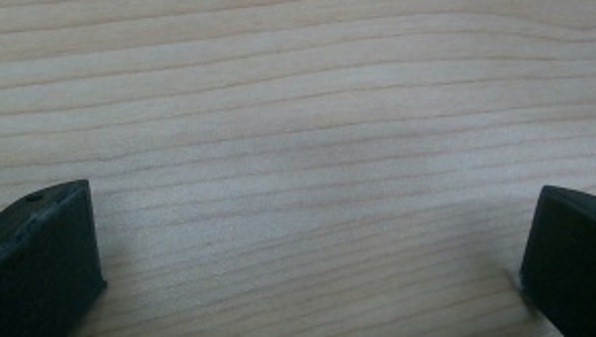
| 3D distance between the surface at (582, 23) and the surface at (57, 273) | 0.153 m. |
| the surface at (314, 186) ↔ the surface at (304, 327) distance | 0.033 m. |
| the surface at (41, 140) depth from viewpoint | 0.107 m. |
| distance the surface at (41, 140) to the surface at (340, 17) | 0.089 m. |
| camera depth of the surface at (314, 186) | 0.106 m. |
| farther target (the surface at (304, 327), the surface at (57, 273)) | The surface at (304, 327). |
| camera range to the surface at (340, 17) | 0.132 m. |
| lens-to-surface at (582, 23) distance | 0.137 m. |
